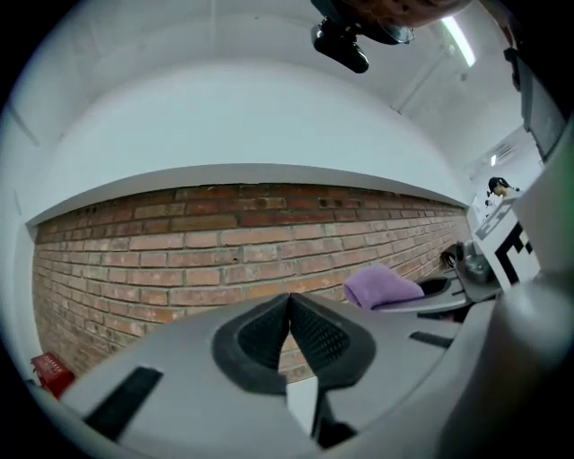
**Question:** Quick one: depth of point (398, 179) in cm?
**Answer:** 49.9

**Question:** Compare the depth of point (194, 302) and point (379, 147). Which is farther?
**Answer:** point (379, 147)

**Question:** Give me the range from the camera to point (289, 260). Report lengths in cm.
**Answer:** 42.1

